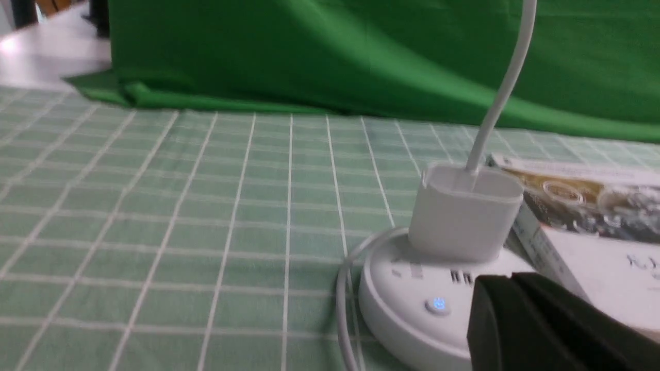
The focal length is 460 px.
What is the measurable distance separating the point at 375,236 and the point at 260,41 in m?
0.33

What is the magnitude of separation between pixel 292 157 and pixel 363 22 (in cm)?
21.0

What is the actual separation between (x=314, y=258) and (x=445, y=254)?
0.10 metres

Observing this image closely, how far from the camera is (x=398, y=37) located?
608mm

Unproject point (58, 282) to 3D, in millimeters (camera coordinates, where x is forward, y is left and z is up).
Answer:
(330, 193, -64)

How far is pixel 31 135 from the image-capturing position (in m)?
0.52

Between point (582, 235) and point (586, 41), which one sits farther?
point (586, 41)

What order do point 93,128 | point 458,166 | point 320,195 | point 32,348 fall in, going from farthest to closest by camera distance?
point 93,128 > point 320,195 > point 458,166 > point 32,348

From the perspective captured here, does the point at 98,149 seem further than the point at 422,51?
No

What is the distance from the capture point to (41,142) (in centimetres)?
50.4

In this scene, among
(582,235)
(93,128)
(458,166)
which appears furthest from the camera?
(93,128)

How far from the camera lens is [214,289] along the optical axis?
337mm

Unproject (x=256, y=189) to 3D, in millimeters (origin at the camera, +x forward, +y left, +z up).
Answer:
(463, 75, 1)

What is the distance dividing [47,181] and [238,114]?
0.25 meters

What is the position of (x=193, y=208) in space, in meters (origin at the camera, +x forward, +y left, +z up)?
(0.424, 0.126, -0.016)

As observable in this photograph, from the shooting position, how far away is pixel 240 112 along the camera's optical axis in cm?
62.8

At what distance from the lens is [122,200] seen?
425 mm

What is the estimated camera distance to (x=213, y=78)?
24.67 inches

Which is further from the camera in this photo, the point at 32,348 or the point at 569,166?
the point at 569,166

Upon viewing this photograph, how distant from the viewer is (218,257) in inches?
14.48

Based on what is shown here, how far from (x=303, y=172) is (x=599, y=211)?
0.29 meters

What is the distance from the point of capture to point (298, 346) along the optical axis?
0.30m

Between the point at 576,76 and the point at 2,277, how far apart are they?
0.69 metres
